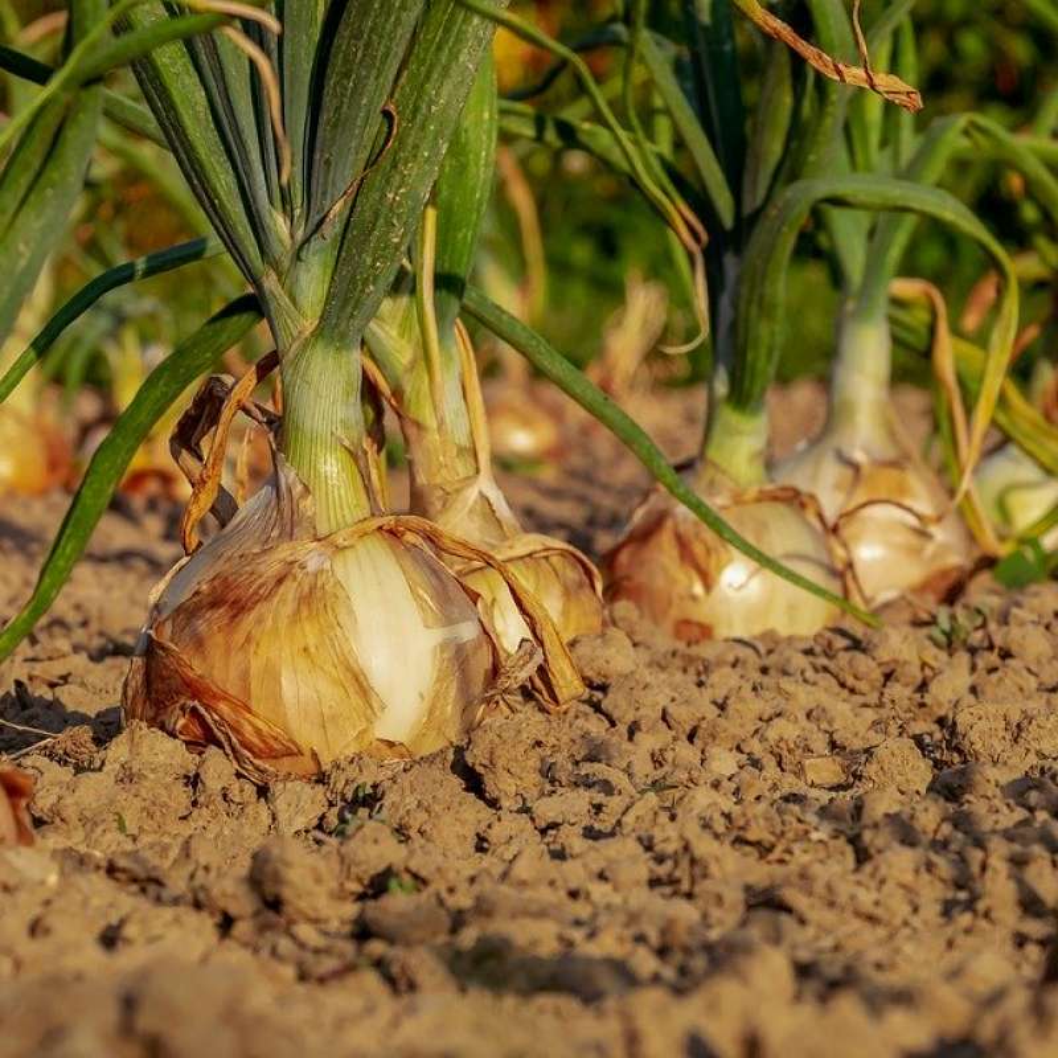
| estimated depth of the green stem at (325,427) | 70.5 centimetres |
| estimated depth of pixel (995,810) | 65.0 centimetres |
| estimated depth of the onion at (327,642) | 67.9 centimetres |
| estimated depth of pixel (992,717) | 72.1 centimetres |
| estimated depth of pixel (954,845) | 62.5 centimetres |
| estimated depth of pixel (299,778) | 69.2 centimetres |
| the green stem at (325,427)–the onion at (327,642) distance | 5.7 centimetres |
| Distance (pixel (992,717), pixel (299,778)) | 17.3 centimetres |
